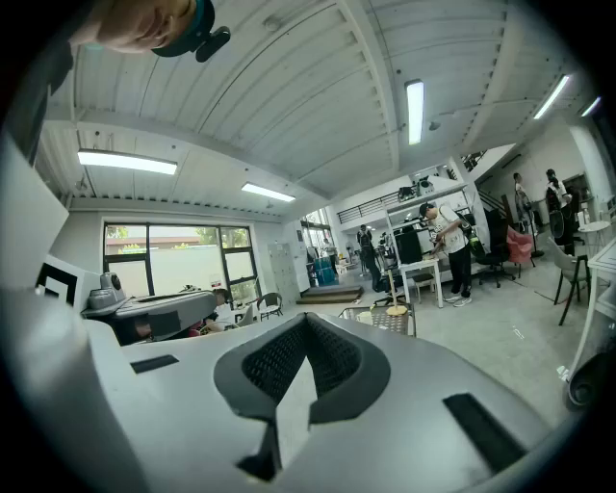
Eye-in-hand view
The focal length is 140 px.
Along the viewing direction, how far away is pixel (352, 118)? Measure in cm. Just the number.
151.1
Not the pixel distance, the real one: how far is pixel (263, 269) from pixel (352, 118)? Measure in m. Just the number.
3.599
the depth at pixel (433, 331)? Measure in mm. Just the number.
1235
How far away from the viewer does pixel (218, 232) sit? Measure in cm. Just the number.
317.6
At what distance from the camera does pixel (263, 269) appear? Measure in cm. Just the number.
364.3
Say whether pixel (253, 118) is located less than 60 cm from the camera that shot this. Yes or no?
No
